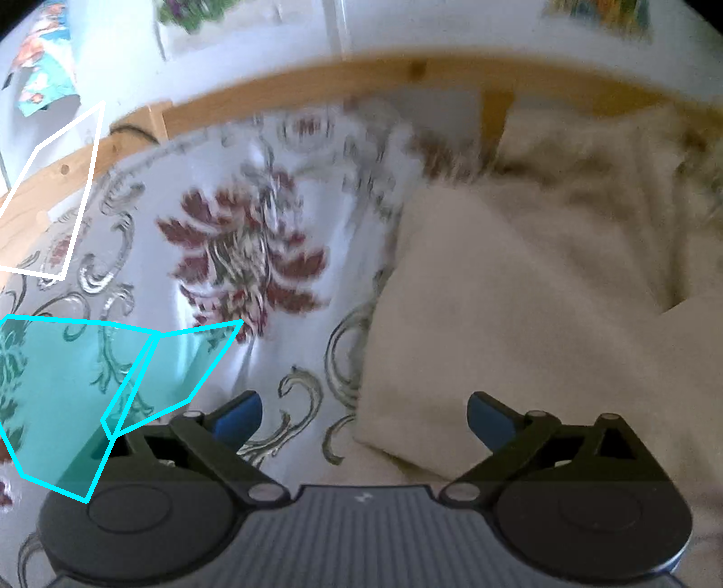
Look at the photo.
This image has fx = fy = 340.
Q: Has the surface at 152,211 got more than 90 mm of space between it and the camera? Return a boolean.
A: true
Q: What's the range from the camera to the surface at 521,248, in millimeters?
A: approx. 241 mm
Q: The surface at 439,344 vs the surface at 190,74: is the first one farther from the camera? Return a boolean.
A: false
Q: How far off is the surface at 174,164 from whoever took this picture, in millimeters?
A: approx. 256 mm
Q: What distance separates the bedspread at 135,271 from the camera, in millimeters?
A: approx. 199 mm
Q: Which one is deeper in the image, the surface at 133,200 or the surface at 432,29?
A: the surface at 432,29
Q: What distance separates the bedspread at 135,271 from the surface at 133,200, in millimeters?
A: approx. 80 mm
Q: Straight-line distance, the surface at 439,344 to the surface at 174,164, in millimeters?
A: approx. 282 mm
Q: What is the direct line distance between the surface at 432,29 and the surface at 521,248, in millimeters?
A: approx. 358 mm
